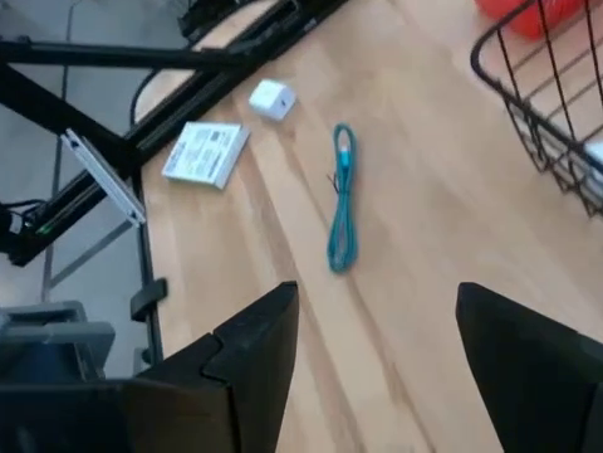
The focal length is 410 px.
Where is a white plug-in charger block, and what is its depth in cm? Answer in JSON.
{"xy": [270, 101], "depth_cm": 47.9}
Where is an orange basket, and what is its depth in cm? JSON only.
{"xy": [525, 23], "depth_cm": 35.8}
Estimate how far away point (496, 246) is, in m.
0.312
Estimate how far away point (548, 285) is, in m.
0.284
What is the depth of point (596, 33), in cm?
34.1
